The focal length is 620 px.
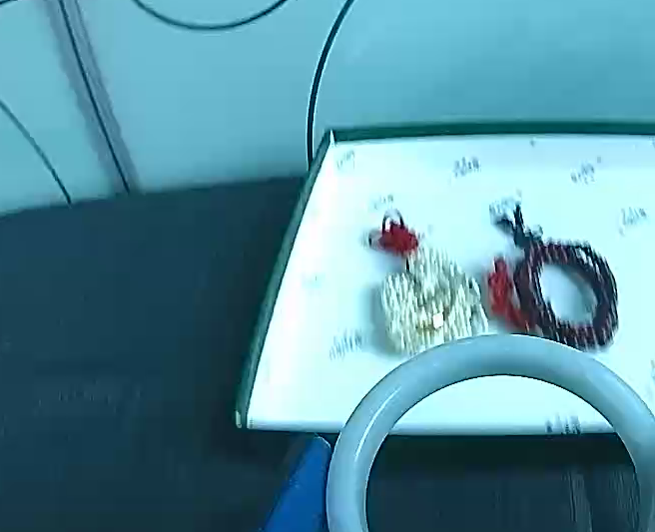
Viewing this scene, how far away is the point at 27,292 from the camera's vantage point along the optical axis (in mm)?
389

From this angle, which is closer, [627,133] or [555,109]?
[627,133]

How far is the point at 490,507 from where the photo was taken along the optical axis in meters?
0.224

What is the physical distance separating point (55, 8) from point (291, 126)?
200 mm

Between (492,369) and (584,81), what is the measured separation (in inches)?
12.39

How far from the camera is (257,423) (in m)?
0.235

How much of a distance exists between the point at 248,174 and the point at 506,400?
0.280 meters

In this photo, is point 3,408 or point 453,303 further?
point 3,408

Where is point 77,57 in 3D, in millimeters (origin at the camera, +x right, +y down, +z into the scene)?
(-192, -148, 405)

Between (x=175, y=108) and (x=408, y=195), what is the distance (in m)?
0.189

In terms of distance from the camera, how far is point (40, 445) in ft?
0.968

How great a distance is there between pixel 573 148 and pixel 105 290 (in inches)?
12.01

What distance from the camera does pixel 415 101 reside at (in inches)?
15.84

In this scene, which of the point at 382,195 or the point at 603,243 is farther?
the point at 382,195

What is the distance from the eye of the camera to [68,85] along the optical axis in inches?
16.73

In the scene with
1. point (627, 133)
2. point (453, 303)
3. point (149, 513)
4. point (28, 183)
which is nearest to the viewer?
point (149, 513)

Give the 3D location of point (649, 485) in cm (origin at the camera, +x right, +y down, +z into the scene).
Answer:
(6.1, 4.4, 10.2)

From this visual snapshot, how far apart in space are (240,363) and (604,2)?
302mm

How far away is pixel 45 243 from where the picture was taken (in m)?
0.425

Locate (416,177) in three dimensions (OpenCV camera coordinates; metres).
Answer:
(0.055, -0.056, 0.379)

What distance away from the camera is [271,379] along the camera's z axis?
0.921 feet

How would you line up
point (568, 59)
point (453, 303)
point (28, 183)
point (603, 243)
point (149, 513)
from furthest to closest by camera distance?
point (28, 183)
point (568, 59)
point (603, 243)
point (453, 303)
point (149, 513)

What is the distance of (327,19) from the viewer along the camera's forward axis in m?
0.372
